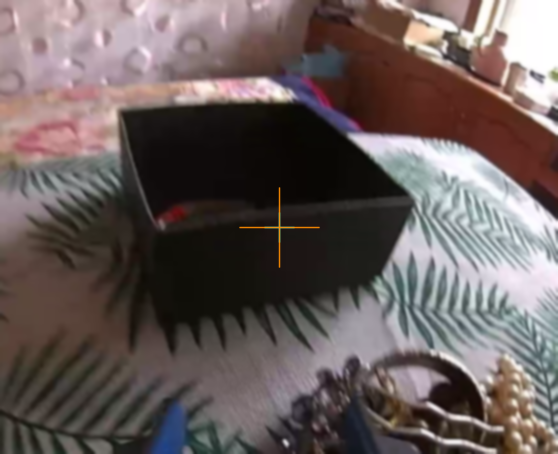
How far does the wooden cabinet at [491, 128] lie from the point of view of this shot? By my estimate, the wooden cabinet at [491, 128] is 1260 millimeters from the camera.
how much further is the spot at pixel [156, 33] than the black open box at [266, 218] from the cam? In this image, the spot at pixel [156, 33] is behind the black open box at [266, 218] by roughly 1607 millimeters.
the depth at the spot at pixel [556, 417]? From the viewpoint of this photo, the spot at pixel [556, 417] is 162 millimeters away.
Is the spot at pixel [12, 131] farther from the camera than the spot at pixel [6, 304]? Yes.
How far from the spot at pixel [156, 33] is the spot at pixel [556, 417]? The segment joining the spot at pixel [556, 417] and the spot at pixel [156, 33] has a length of 2078 millimeters.
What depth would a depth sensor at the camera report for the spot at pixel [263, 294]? From where the picture was taken, the spot at pixel [263, 294] is about 184 millimeters away.
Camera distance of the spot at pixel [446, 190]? The depth at the spot at pixel [446, 190] is 340 millimeters.
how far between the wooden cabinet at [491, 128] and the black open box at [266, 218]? distance from the wooden cabinet at [491, 128] to the black open box at [266, 218] is roughly 1400 millimeters
